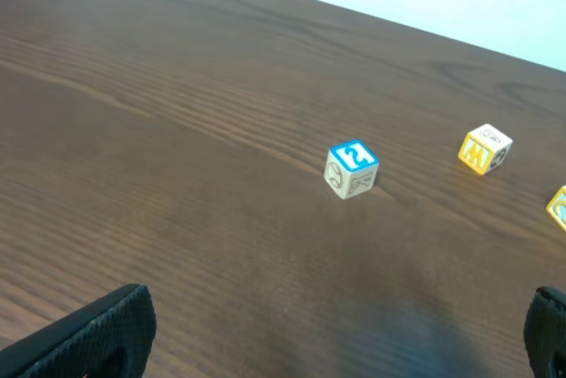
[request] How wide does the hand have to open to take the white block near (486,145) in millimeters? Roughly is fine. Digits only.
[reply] 39
